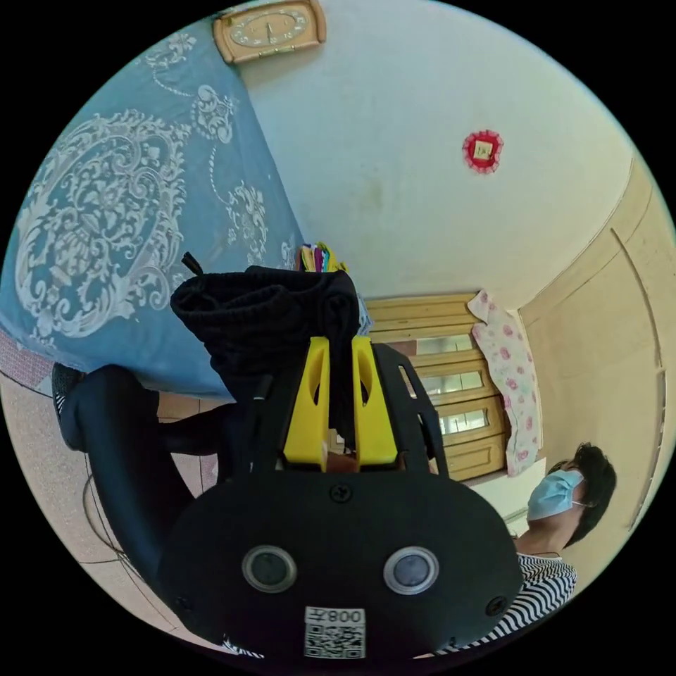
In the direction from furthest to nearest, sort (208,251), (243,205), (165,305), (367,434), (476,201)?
(476,201) > (243,205) > (208,251) > (165,305) > (367,434)

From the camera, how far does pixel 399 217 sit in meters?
1.011

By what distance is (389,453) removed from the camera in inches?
2.47

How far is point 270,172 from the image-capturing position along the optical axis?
0.619 m

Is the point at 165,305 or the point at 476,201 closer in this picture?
the point at 165,305

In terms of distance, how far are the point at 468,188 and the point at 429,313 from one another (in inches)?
45.94

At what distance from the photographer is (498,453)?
1283 millimetres

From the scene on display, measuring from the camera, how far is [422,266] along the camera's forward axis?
4.732 ft

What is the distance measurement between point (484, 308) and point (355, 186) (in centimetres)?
168.4

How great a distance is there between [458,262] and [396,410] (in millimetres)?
1725

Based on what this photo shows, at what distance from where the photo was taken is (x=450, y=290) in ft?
5.729

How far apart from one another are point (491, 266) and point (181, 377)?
206.5 centimetres

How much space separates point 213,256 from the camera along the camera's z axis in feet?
1.227

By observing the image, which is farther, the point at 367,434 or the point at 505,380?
the point at 505,380

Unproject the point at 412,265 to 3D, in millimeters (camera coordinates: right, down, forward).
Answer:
(561, -629, 1431)

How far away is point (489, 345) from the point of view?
1.572 meters

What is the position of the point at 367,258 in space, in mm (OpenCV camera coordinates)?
(193, -639, 1370)

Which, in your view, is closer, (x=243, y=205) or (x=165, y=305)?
(x=165, y=305)

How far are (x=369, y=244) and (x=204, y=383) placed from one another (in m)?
1.269

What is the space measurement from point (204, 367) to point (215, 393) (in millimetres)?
79

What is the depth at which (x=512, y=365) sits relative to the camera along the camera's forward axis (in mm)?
1461

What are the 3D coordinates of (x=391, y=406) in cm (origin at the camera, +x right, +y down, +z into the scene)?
(2.1, 2.5, 7.9)

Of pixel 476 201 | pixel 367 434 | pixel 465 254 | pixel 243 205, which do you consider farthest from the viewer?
pixel 465 254
